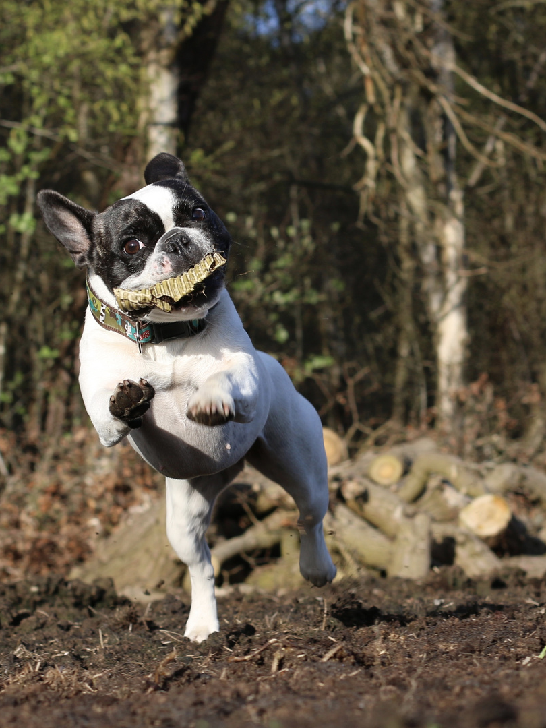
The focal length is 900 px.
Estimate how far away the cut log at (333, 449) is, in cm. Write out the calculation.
Opposite edges: (325, 426), (333, 466)
Physical size ≈ 36.9 cm
Apparent size = √((333 - 325)² + (466 - 426)²) = 41 px
Distance from the camera = focal length · physical size / apparent size = 900 · 36.9 / 41 = 810.0 cm
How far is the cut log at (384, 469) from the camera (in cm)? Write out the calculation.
Opposite edges: (368, 470), (404, 470)
Physical size ≈ 31.8 cm
Apparent size = 404 - 368 = 36 px
Distance from the camera = focal length · physical size / apparent size = 900 · 31.8 / 36 = 795.0 cm
